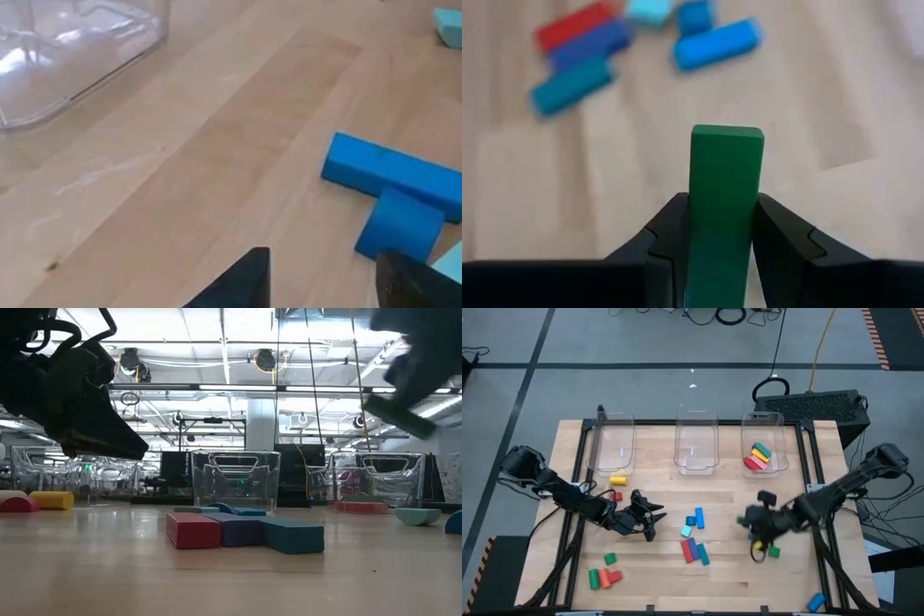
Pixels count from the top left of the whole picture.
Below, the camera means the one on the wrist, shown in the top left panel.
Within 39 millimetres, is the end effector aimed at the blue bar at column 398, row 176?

Nope

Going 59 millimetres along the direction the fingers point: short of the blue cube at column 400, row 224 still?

Yep

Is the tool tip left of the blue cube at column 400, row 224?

Yep

